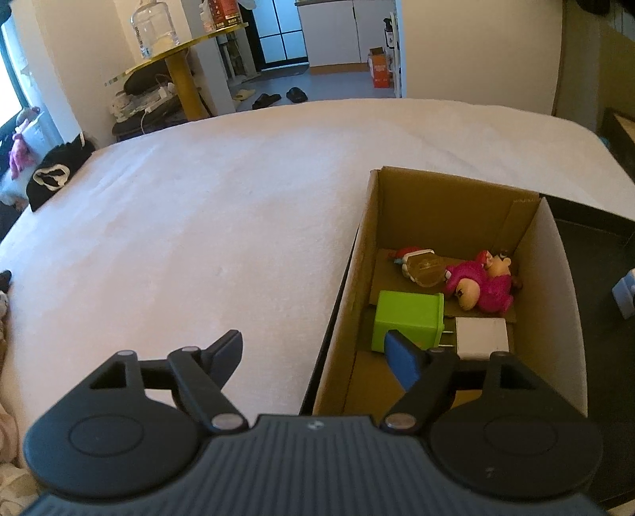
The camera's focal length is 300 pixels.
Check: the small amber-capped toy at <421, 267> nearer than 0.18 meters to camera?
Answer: No
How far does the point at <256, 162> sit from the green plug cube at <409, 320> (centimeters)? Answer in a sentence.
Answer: The actual distance between the green plug cube at <409, 320> and the point at <256, 162> is close to 39.2 centimeters.
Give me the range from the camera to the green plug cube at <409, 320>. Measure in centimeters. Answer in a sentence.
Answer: Measured from the camera, the green plug cube at <409, 320> is 19.2 centimeters away.
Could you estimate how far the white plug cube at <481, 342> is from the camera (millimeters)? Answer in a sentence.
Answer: From where the picture was taken, the white plug cube at <481, 342> is about 198 millimeters away.
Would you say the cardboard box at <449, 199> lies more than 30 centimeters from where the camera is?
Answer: No
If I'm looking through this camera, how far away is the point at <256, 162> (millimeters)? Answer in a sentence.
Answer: Seen from the camera, the point at <256, 162> lies at a depth of 478 millimeters.
